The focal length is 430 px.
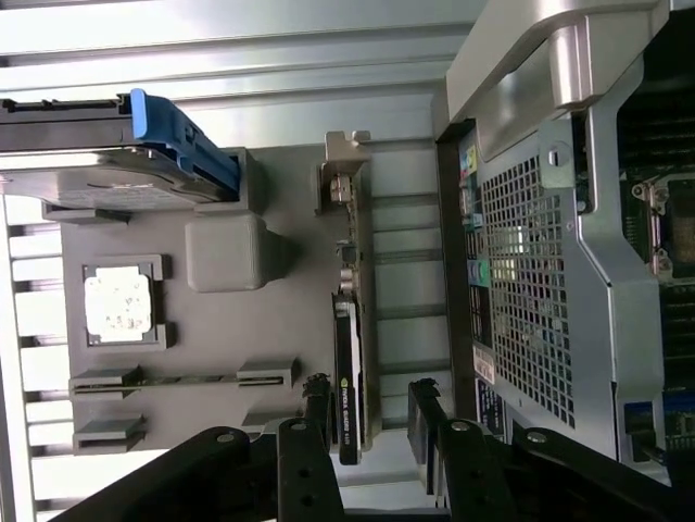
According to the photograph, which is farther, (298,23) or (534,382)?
(298,23)

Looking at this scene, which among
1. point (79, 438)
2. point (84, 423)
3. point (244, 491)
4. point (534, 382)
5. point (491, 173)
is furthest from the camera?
point (84, 423)

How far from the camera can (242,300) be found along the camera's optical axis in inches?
11.81

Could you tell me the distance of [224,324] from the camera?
0.300 m

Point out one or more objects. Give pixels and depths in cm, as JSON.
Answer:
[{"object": "gpu", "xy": [345, 374], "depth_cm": 22.5}, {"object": "grey tray", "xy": [283, 317], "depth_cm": 30.1}]

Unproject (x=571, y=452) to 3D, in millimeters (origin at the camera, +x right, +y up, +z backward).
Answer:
(51, -43, -97)

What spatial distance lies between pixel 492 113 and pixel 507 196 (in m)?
0.058

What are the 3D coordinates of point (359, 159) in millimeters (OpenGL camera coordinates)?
(6, 45, -180)

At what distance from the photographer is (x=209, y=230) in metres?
0.158

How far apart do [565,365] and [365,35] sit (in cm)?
25.3

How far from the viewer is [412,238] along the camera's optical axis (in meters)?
0.305

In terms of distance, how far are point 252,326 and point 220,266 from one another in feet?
0.490

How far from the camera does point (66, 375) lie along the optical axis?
0.306 meters

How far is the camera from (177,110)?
155mm

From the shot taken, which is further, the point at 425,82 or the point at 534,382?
the point at 425,82

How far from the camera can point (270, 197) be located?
0.982 ft

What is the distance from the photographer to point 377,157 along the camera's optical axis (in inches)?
11.95

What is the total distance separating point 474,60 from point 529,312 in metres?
0.122
